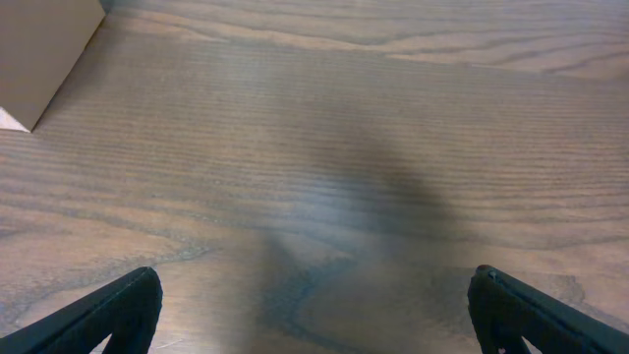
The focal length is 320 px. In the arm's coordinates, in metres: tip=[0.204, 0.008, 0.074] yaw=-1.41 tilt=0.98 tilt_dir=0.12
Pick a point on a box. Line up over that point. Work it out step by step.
Box: at (46, 26)
Spot straight below the gripper: (301, 327)
Offset right in the picture ≈ -0.187 m
Offset up in the picture ≈ 0.187 m
Picture right, in the arm's axes = (cos(yaw), sin(yaw)) = (cos(-1.41), sin(-1.41)) = (0.160, -0.987)
Picture up, in the arm's axes = (-sin(yaw), cos(yaw)) = (0.987, 0.160)
Move = offset right × picture right + offset up × picture up = -0.187 × (0.160, -0.987) + 0.187 × (0.987, 0.160) = (0.155, 0.214) m
Goal = tip + move = (0.204, 0.008) + (0.155, 0.214) = (0.359, 0.222) m
Length of the move = √(0.155² + 0.214²) = 0.264 m
Lined up before moving (within 0.02 m)? 0.264 ≥ 0.02, so no
